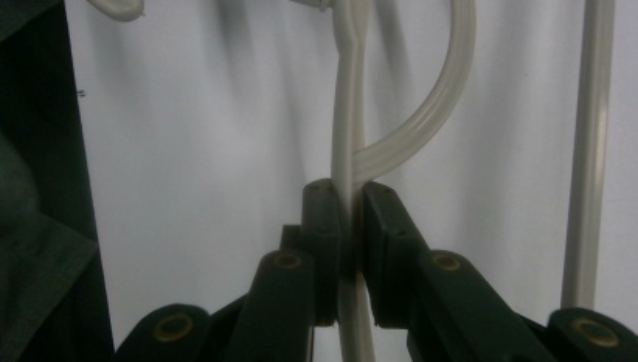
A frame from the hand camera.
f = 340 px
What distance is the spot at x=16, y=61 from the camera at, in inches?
Along the camera's viewing axis, the spot at x=16, y=61 is 8.1 in out.

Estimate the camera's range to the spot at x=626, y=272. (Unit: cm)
The estimated depth of the spot at x=626, y=272 from the camera is 16.1 cm.

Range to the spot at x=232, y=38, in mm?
From the viewpoint of this photo, the spot at x=232, y=38 is 151 mm away.

